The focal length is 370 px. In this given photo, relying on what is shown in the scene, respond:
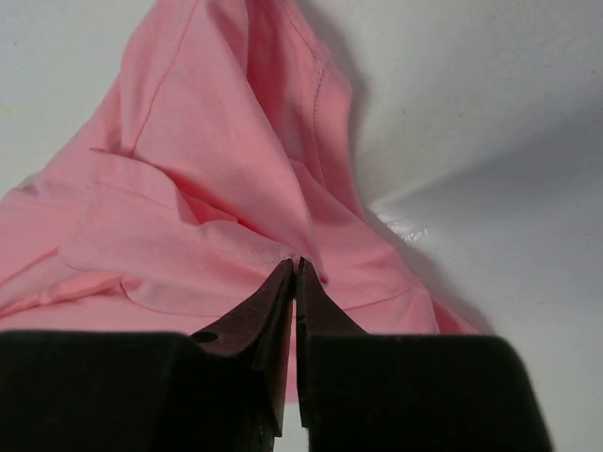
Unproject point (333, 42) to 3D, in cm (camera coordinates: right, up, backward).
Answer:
(1.1, 8.1, -16.6)

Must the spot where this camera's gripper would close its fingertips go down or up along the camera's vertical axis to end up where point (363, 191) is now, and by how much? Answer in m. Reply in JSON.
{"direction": "up", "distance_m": 0.035}

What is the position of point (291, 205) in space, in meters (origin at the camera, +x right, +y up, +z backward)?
(-0.008, 0.009, -0.172)

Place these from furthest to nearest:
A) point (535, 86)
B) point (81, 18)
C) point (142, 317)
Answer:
1. point (142, 317)
2. point (81, 18)
3. point (535, 86)

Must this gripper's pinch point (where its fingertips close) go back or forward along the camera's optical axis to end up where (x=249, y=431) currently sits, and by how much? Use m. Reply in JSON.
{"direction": "back", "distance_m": 0.088}

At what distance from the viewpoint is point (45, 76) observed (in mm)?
227

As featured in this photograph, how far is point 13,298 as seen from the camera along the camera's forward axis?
28.6 centimetres

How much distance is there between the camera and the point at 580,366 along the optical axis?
18.2cm

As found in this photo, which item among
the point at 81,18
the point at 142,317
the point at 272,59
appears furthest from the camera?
the point at 142,317

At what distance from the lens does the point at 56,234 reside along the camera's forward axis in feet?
0.822

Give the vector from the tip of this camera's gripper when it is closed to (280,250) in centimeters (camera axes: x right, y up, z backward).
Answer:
(-0.9, 0.6, -2.9)

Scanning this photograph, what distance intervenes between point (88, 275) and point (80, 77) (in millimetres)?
129

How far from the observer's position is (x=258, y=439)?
0.070 metres

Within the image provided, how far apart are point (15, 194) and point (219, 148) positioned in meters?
0.181

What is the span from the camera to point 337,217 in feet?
0.585

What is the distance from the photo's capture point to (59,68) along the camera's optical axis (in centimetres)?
22.1

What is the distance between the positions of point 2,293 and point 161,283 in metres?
0.161

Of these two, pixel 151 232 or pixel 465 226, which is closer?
pixel 465 226

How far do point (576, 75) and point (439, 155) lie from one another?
0.189ft

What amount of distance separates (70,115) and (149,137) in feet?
0.250

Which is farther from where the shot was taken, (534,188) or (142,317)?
(142,317)

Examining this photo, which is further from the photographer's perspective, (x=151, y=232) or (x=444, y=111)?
(x=151, y=232)

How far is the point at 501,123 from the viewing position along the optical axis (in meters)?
0.156

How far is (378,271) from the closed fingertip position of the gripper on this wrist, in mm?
53

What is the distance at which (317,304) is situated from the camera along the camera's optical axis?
9.8 centimetres

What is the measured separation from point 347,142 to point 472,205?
0.065 m

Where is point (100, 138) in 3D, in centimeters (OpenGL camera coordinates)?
(-12.3, 5.0, -21.6)
